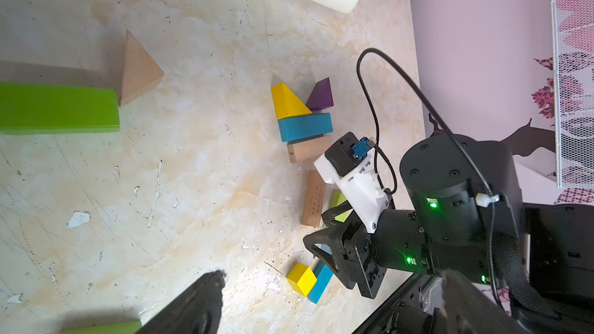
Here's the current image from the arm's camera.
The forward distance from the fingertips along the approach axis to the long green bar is 96 millimetres.
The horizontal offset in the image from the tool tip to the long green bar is 190 millimetres left.
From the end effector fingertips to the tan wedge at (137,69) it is 223 millimetres.
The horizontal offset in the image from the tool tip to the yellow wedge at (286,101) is 53 millimetres left.
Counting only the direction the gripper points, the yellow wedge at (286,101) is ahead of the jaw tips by 235 millimetres.
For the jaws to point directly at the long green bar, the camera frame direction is up.
